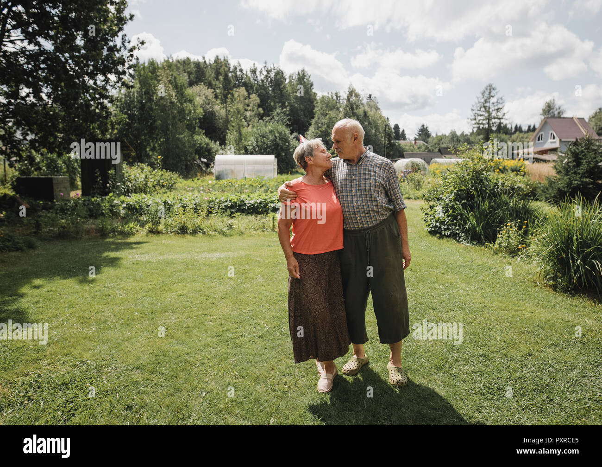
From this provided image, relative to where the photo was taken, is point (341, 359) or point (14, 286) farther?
point (14, 286)

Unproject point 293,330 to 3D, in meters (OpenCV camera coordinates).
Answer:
(-0.06, 0.78, 2.77)

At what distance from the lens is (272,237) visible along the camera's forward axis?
839cm

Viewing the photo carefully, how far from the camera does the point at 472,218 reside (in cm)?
743

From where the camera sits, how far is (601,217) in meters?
5.04

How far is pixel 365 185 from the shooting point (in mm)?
2723

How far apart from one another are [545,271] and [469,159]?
3.74 meters

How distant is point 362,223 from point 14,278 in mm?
5774

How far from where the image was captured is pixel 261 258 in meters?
6.62

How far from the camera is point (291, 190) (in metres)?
2.72

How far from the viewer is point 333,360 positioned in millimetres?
2984

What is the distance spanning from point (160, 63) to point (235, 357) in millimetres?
30528

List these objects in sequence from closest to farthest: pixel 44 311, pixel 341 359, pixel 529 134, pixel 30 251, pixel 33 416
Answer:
pixel 33 416 < pixel 341 359 < pixel 44 311 < pixel 30 251 < pixel 529 134

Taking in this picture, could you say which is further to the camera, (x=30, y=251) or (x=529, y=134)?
(x=529, y=134)

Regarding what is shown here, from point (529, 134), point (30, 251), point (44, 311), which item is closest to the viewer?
point (44, 311)

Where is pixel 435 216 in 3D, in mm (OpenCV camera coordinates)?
(3250, -413, 8281)

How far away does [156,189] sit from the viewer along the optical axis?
13.8 meters

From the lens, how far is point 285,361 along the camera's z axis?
11.0 feet

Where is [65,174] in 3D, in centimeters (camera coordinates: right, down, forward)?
(-1148, -289, 1677)

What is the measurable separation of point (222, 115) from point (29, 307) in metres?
40.6

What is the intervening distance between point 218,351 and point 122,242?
218 inches

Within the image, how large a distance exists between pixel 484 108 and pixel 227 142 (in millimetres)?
40535

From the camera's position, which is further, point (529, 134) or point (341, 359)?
point (529, 134)
